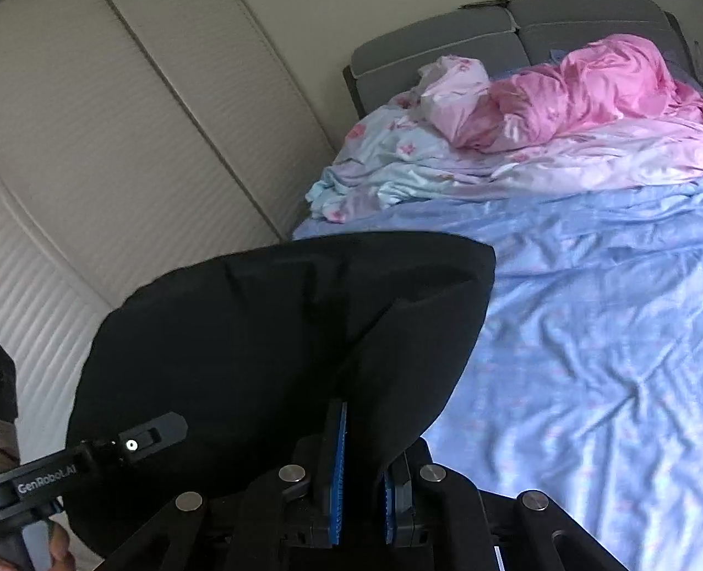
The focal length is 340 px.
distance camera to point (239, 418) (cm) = 18
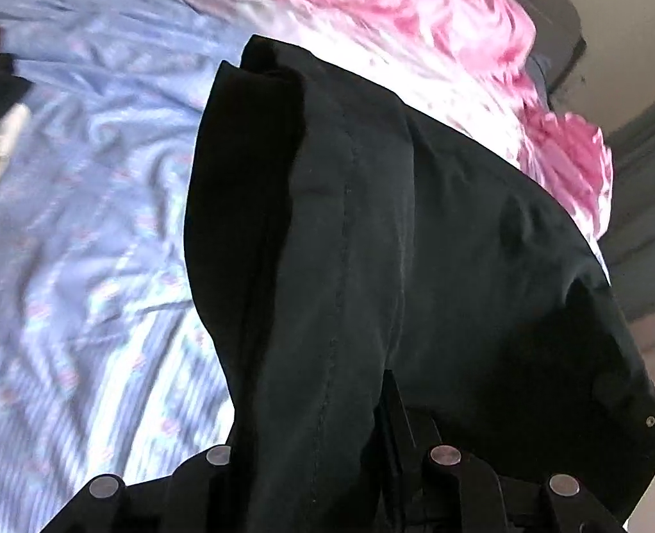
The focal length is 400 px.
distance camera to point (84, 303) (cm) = 30
